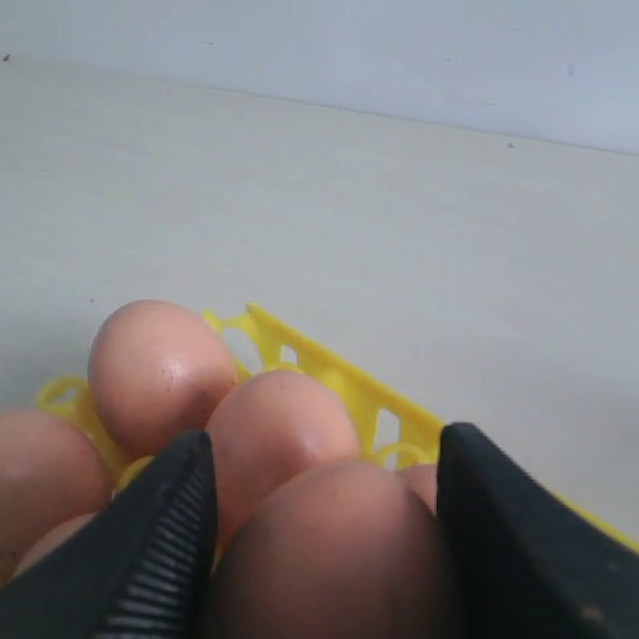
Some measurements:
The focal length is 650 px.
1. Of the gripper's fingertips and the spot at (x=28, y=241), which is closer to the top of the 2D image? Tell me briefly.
The spot at (x=28, y=241) is nearer the top of the 2D image than the gripper's fingertips.
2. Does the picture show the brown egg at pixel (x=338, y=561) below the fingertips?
Yes.
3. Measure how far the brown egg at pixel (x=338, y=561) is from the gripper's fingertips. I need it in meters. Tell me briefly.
The distance from the fingertips to the brown egg at pixel (x=338, y=561) is 0.027 m.
